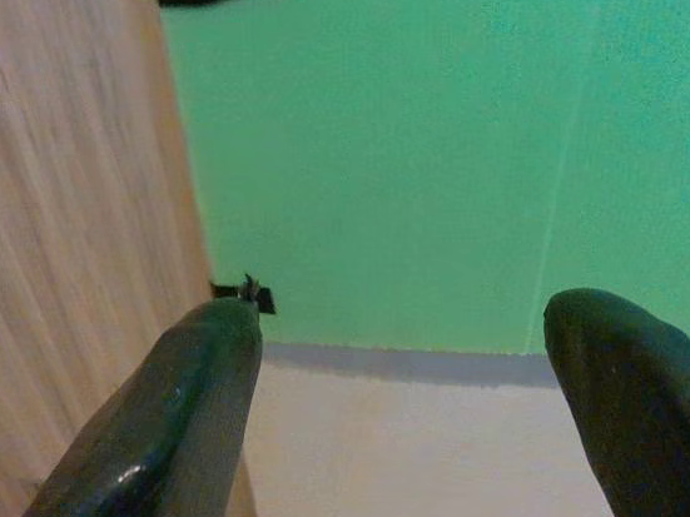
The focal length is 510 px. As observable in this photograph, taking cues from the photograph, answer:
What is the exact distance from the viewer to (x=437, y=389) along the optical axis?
27.6 cm

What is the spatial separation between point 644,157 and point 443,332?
0.382 feet

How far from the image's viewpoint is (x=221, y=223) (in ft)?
0.765

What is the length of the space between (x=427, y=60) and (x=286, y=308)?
0.133 m

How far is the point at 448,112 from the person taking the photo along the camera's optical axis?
0.195 m

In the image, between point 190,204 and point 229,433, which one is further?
point 190,204

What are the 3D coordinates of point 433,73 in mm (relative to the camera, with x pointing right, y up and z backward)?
(33, 69, -188)

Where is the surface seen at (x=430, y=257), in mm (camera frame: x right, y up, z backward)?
(39, 0, -228)

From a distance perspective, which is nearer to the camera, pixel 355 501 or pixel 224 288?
pixel 224 288

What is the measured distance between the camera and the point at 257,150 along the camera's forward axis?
21.2cm

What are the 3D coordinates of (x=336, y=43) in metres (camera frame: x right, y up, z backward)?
(-0.003, 0.079, -0.187)

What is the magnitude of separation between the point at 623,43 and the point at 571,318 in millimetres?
135

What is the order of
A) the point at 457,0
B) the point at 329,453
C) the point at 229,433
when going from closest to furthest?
the point at 229,433, the point at 457,0, the point at 329,453

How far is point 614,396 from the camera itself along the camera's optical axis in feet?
0.243

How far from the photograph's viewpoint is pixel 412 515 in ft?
1.120

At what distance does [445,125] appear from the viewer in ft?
0.648

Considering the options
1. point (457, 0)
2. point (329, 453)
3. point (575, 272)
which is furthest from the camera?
point (329, 453)

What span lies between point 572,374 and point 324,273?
160mm

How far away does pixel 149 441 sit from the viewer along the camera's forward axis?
0.196 feet

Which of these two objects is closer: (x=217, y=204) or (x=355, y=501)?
(x=217, y=204)

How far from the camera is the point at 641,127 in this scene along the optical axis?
188 mm

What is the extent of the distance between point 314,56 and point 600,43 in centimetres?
10.2

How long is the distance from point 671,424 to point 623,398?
1.1cm
